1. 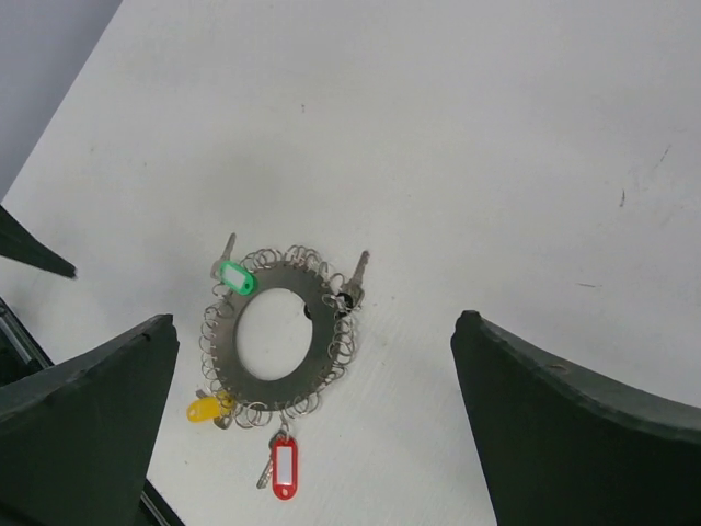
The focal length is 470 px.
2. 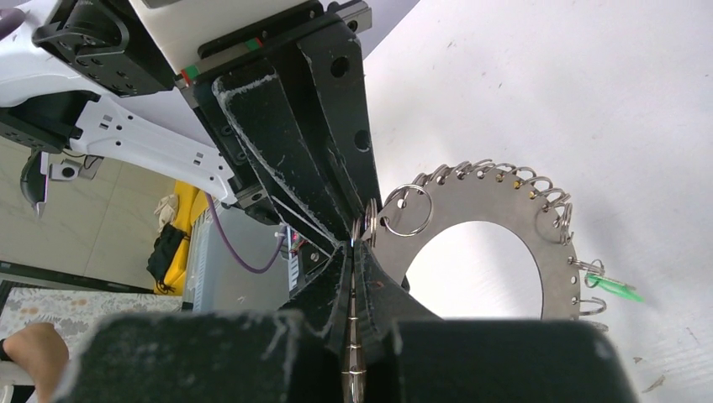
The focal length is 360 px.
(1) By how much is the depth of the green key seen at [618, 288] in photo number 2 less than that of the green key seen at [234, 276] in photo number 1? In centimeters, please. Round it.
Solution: 20 cm
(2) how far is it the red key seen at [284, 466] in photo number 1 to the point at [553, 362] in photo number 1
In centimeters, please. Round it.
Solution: 34 cm
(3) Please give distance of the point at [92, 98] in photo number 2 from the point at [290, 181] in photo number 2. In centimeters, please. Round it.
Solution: 40 cm
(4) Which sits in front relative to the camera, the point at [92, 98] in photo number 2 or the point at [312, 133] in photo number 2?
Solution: The point at [312, 133] in photo number 2
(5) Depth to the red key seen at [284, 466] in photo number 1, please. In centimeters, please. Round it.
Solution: 39 cm
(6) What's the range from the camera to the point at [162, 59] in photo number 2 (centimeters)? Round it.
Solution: 22 cm
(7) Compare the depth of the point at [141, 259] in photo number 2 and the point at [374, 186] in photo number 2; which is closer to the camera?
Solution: The point at [374, 186] in photo number 2
